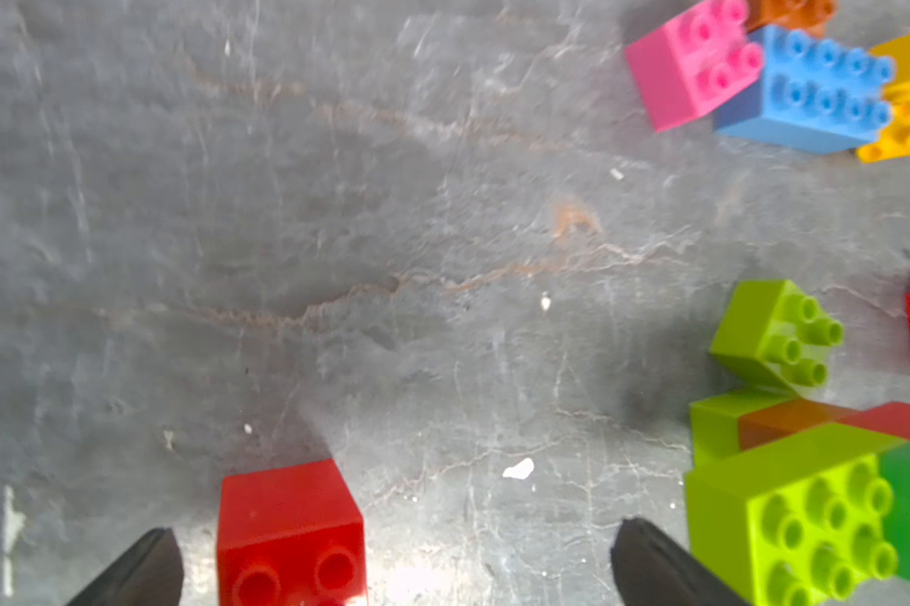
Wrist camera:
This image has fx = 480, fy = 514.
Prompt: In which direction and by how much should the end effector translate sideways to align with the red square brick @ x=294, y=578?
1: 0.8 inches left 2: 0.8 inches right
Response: 1: 0.8 inches left

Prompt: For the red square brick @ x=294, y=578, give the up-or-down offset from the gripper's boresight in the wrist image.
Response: 0.5 inches down.

